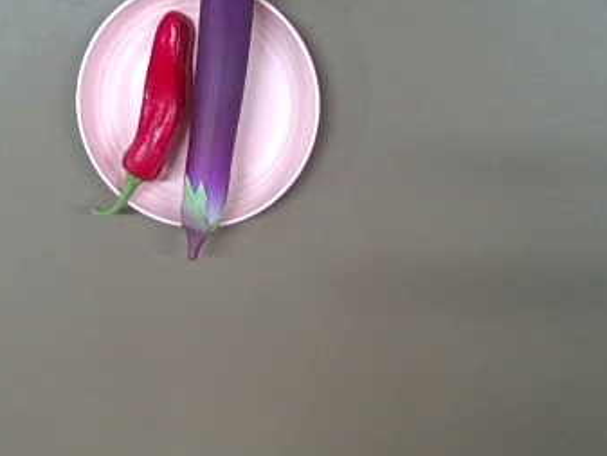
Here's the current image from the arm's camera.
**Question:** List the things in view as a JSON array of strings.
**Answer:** ["red chili pepper", "purple eggplant", "pink plate"]

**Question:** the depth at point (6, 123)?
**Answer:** About 58.7 centimeters.

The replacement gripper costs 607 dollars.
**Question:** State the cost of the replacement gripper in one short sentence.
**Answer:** The replacement gripper costs 607 dollars.

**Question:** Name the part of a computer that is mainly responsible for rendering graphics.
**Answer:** The graphics card (GPU)

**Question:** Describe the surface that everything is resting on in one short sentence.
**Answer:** Everything rests on a plain, grey-brown surface.

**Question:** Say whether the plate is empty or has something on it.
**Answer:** Has something on it

